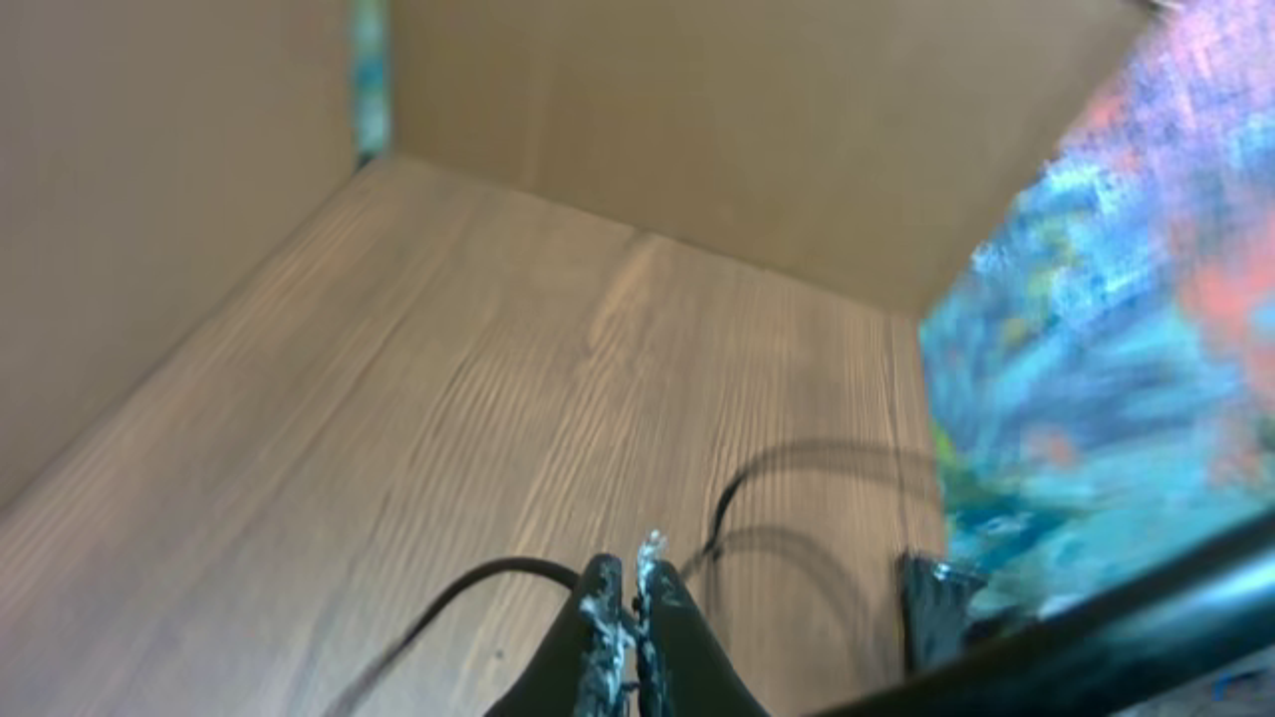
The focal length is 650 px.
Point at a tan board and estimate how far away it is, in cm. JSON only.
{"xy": [817, 136], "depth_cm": 79.1}
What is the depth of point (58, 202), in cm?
47.0
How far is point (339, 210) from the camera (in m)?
0.821
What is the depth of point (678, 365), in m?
0.771
